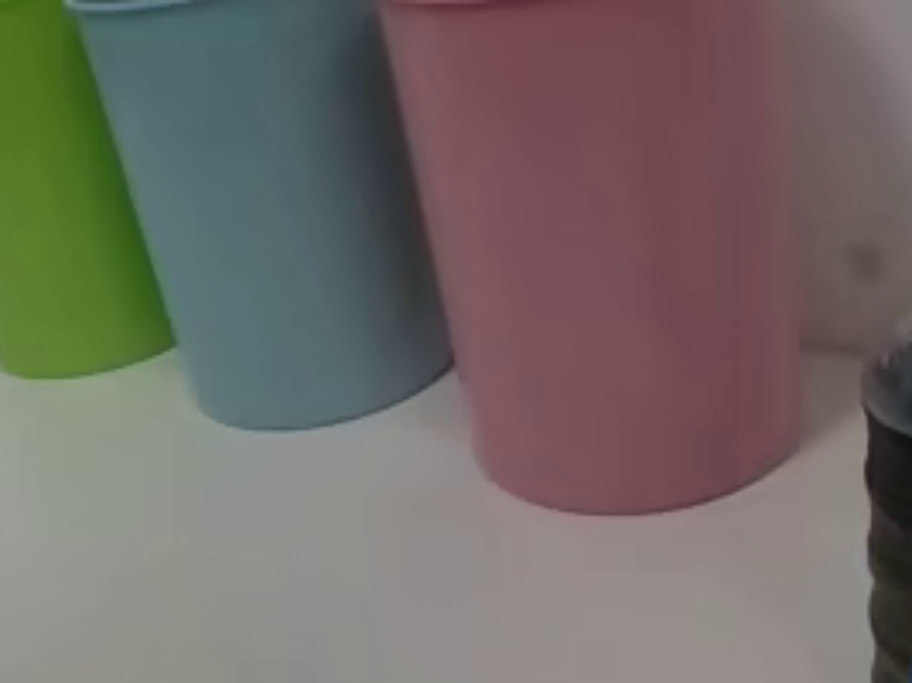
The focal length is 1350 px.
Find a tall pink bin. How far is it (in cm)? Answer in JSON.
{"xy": [602, 155], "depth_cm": 48.6}
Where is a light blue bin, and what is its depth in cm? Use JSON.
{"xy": [261, 138], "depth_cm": 60.7}
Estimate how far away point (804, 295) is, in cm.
64.1
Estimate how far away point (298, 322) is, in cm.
64.7
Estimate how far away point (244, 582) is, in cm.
55.8
